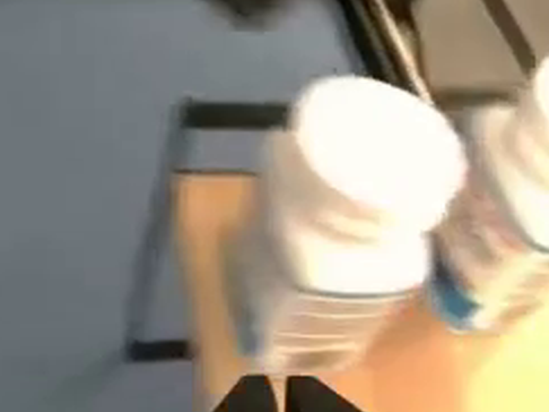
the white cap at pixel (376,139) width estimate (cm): 4.1
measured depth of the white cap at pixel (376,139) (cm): 16.7
